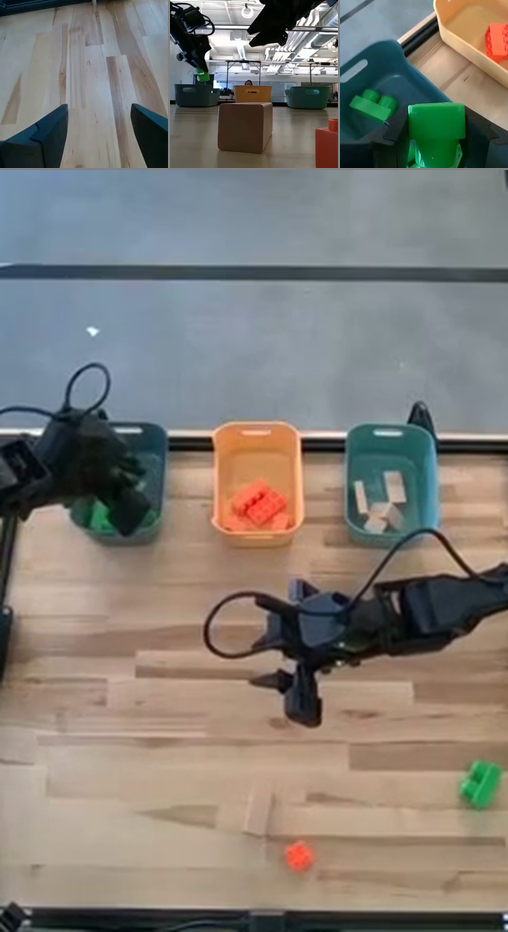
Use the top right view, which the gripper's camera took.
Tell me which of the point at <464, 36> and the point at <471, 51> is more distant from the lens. the point at <464, 36>
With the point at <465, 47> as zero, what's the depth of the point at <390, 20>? 124.3 cm
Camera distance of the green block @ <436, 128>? 8.0 cm
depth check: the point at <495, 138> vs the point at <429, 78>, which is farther the point at <429, 78>
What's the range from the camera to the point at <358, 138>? 23.2 cm
